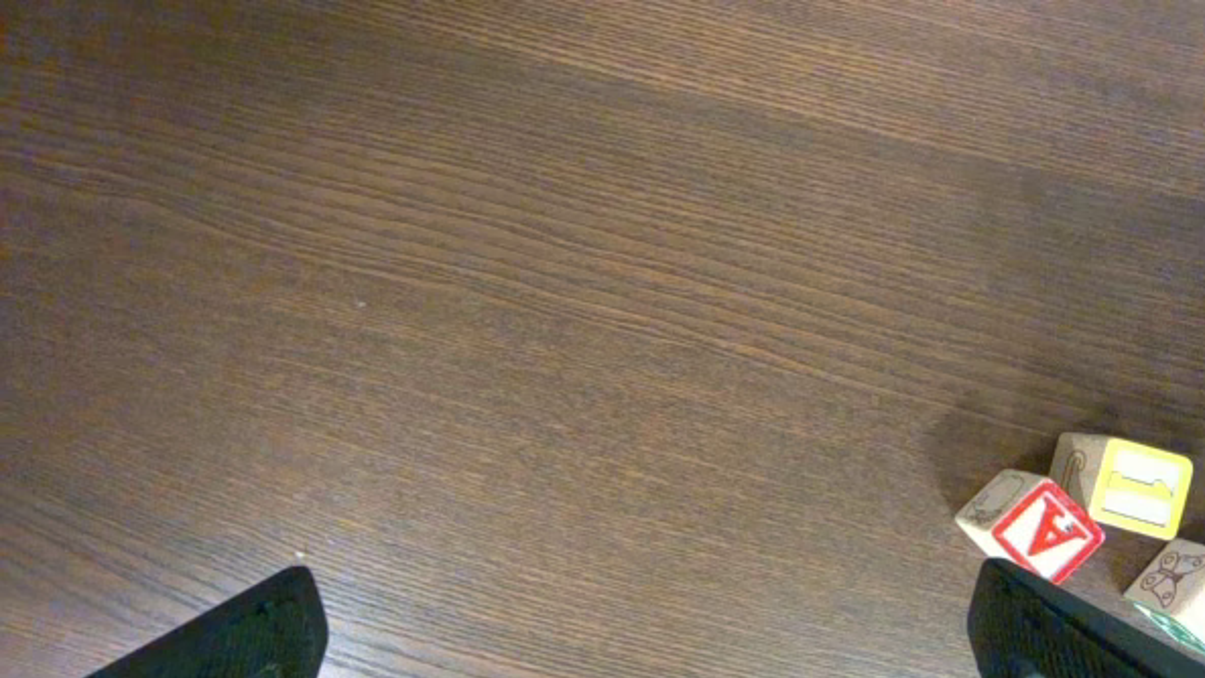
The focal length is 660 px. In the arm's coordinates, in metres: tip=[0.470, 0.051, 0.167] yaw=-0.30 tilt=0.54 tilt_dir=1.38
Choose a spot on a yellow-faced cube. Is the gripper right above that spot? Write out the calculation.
Yellow-faced cube: at (1126, 478)
Going straight down, the gripper lands at: (674, 485)
Gap right in the picture ≈ 0.160 m
Gap up in the picture ≈ 0.008 m
Picture right, in the arm's axes = (cos(yaw), sin(yaw)) = (cos(-0.30), sin(-0.30)) = (0.955, -0.296)
Picture up, in the arm's axes = (-sin(yaw), cos(yaw)) = (0.296, 0.955)
Move = gap right · picture right + gap up · picture up = 0.160 · (0.955, -0.296) + 0.008 · (0.296, 0.955) = (0.155, -0.040) m
Goal = tip + move = (0.470, 0.051) + (0.155, -0.040) = (0.625, 0.011) m
Distance to move = √(0.155² + (-0.040)²) = 0.160 m
Lined up (within 0.02 m)? 0.160 ≥ 0.02, so no
